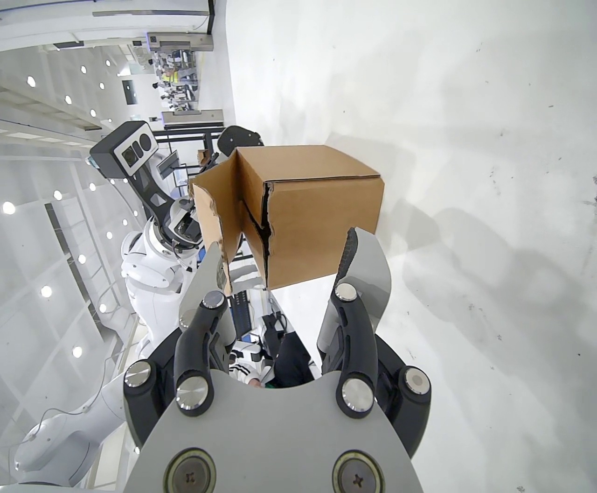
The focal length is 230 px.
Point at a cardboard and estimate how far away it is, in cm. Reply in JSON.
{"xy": [295, 200], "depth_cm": 12.8}
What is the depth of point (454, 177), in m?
0.108
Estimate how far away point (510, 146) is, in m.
0.084
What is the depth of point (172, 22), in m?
2.506
